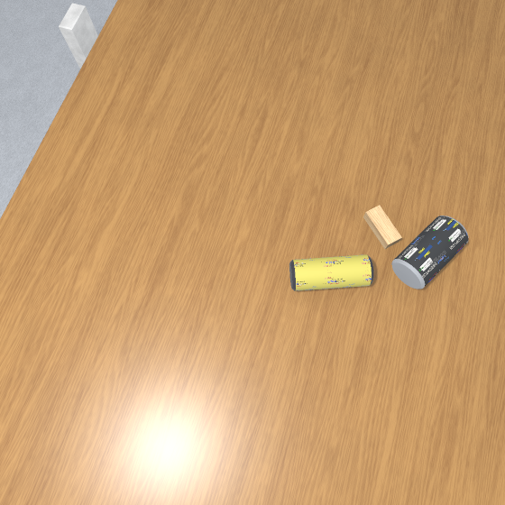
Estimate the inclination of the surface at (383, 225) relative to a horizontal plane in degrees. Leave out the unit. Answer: 0
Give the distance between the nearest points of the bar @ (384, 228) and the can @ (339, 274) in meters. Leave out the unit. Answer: 0.045
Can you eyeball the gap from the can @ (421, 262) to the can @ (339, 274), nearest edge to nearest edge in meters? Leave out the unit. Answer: 0.038
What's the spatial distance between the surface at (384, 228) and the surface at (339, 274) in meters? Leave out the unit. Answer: 0.132
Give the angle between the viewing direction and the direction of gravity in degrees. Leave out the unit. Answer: 20
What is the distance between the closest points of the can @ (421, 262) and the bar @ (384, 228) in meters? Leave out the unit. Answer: 0.018
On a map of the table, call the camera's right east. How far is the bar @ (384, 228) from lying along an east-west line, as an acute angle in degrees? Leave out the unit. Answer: 62
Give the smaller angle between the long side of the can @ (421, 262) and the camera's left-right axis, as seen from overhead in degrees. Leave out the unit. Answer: 43
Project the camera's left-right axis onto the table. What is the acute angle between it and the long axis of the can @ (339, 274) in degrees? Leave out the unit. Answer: 4
